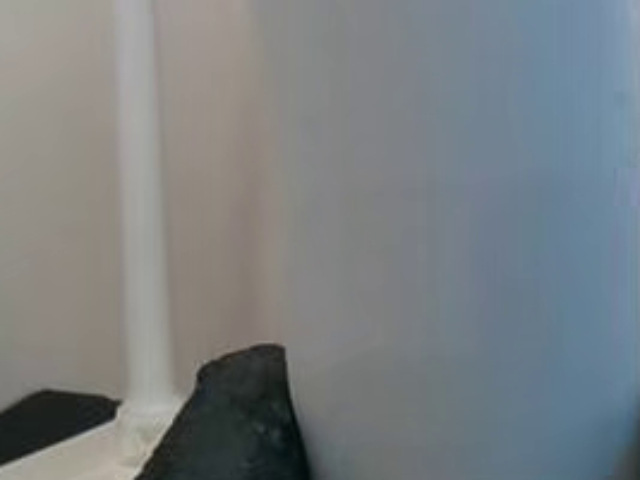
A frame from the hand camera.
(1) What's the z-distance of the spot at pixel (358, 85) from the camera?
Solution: 6.9cm
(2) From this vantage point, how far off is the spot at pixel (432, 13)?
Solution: 6.7cm
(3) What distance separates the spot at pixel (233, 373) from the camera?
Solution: 8.7cm
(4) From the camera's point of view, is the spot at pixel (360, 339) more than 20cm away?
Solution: no
